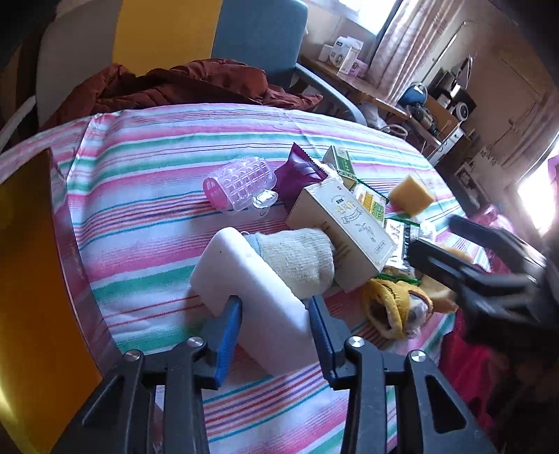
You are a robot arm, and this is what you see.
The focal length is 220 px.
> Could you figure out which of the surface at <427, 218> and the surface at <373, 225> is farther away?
The surface at <427, 218>
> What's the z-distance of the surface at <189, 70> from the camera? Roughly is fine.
Approximately 32 centimetres
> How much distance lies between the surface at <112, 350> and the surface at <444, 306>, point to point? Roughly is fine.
Approximately 32 centimetres
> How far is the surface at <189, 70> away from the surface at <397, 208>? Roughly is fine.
Approximately 50 centimetres
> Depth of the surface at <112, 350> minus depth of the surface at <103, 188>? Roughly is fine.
Approximately -6 centimetres
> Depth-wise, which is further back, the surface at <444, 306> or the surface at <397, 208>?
The surface at <397, 208>
